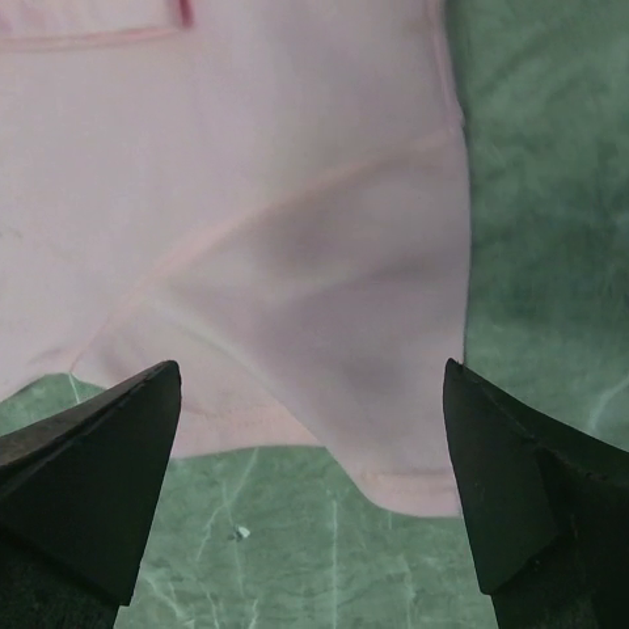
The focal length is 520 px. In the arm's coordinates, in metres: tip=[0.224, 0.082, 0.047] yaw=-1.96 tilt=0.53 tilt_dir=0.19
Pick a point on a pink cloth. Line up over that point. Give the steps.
Pink cloth: pixel (228, 197)
Where the gripper would land: (347, 320)
Error right in the picture ≈ -0.042 m
Error up in the picture ≈ 0.041 m
Picture right, in the arm's axes = (cos(yaw), sin(yaw)) = (cos(-1.96), sin(-1.96)) = (-0.379, -0.925)
Picture up, in the arm's axes = (-sin(yaw), cos(yaw)) = (0.925, -0.379)
Move = error right × picture right + error up × picture up = -0.042 × (-0.379, -0.925) + 0.041 × (0.925, -0.379) = (0.054, 0.023) m
Goal = tip + move = (0.224, 0.082) + (0.054, 0.023) = (0.278, 0.105) m
Distance to move = √(0.054² + 0.023²) = 0.059 m
Lined up before moving (within 0.02 m)? 0.059 ≥ 0.02, so no
